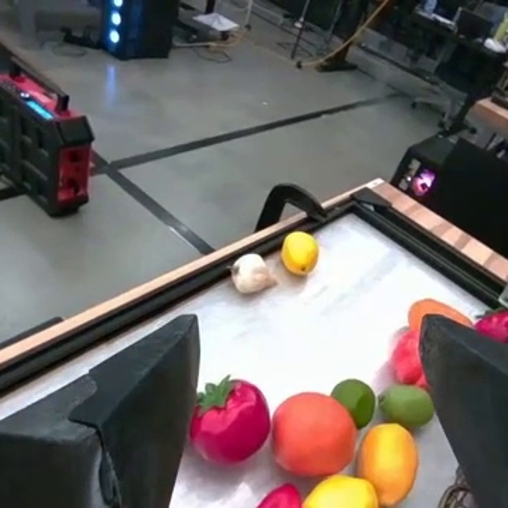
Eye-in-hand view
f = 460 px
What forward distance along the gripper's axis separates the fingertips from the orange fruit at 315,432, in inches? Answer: 8.7 inches
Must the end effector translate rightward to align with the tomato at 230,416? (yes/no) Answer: no
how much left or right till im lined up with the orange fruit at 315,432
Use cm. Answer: 2.9 centimeters right
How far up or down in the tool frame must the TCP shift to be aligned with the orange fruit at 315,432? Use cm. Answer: 21.8 centimeters down
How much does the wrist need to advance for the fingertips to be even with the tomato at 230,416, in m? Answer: 0.214 meters
